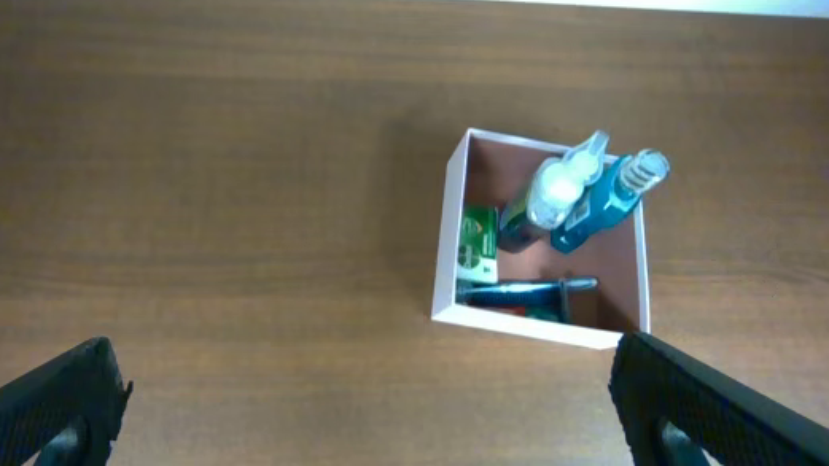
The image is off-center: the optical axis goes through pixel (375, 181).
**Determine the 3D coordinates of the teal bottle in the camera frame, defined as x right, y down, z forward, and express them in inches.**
[8.7, 0.9, 19.2]

